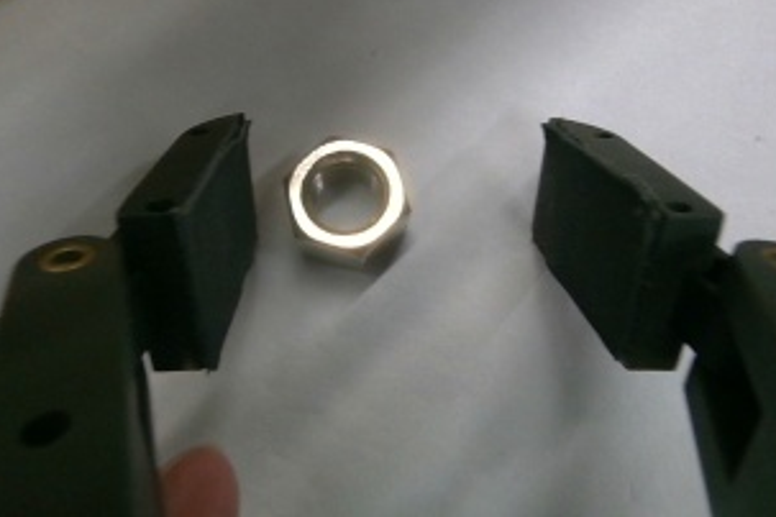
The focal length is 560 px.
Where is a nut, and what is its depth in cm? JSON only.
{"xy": [347, 157], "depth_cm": 10.0}
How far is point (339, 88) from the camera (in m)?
0.116
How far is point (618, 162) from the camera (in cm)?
7.9
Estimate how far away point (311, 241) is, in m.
0.096
